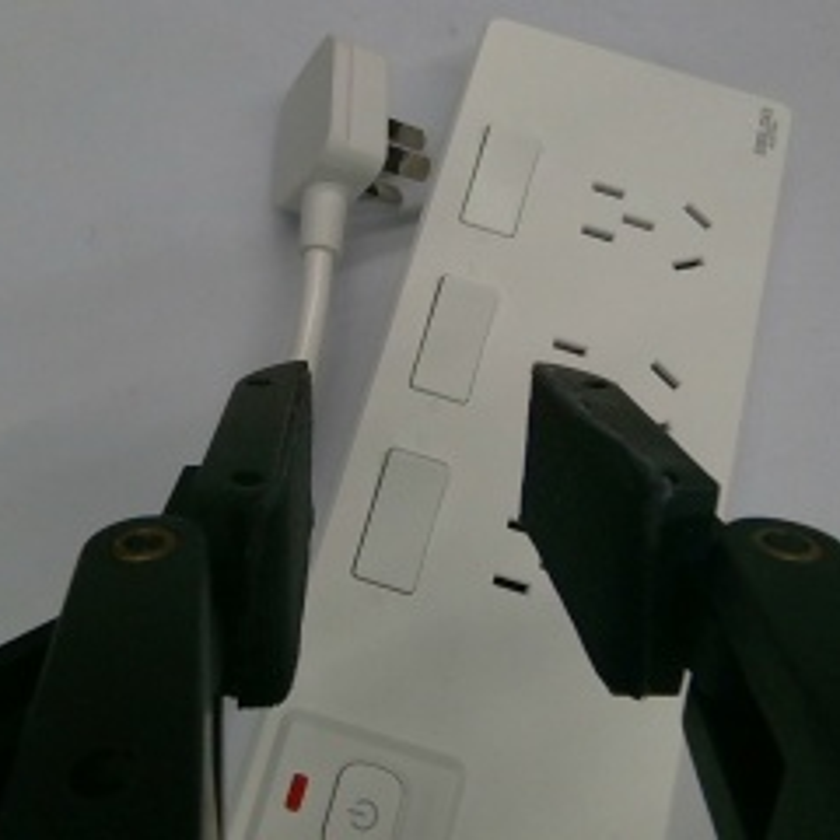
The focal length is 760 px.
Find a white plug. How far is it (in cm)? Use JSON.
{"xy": [344, 148], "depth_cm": 17.9}
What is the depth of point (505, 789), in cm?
15.3
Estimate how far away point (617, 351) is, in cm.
17.8
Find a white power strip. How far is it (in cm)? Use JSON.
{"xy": [453, 733], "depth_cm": 15.5}
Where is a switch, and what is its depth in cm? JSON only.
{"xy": [369, 792], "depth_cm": 14.8}
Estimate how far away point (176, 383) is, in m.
0.195
